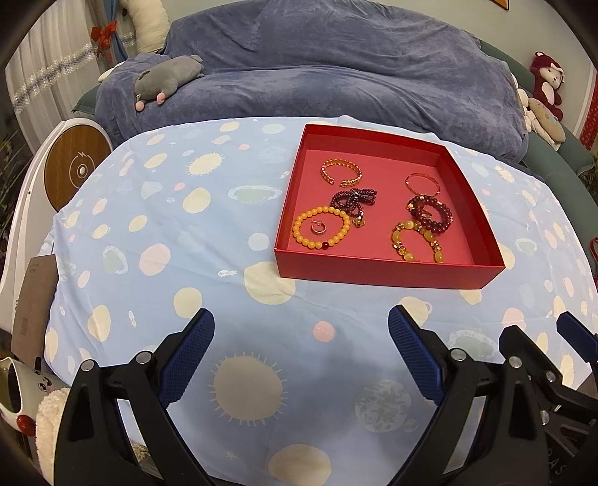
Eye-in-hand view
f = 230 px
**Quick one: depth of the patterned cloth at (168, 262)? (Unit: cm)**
Maybe 23.7 cm.

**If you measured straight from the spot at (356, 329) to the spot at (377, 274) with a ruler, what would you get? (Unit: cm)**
5.4 cm

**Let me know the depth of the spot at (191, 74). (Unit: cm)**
Estimated at 86.5 cm.

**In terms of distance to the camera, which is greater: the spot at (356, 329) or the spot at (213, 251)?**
The spot at (213, 251) is further away.

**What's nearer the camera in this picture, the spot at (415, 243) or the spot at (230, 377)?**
Pretty sure it's the spot at (230, 377).

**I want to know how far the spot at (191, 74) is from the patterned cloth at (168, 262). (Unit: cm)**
Estimated: 117.0 cm.

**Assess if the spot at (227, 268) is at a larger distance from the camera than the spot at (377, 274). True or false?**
true

